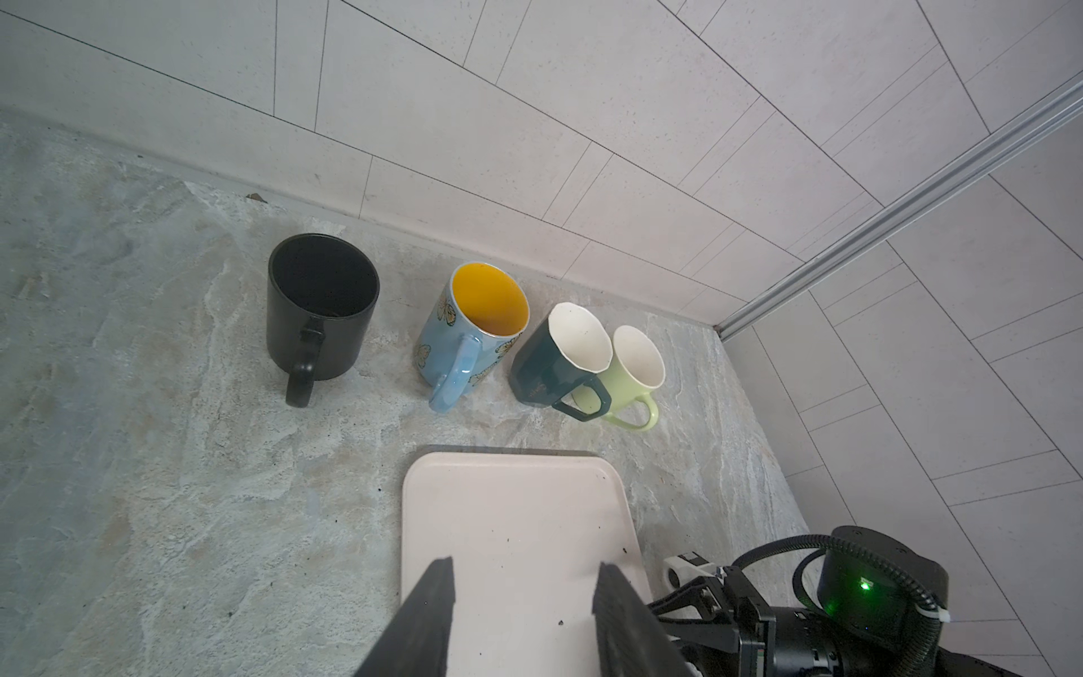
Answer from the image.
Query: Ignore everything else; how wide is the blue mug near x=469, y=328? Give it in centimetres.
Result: 7.8
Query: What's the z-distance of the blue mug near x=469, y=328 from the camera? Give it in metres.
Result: 0.332
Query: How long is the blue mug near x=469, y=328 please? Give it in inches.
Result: 5.3
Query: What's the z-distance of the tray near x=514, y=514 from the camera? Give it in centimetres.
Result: 38.9
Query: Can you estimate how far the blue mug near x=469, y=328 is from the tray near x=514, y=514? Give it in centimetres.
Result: 18.8
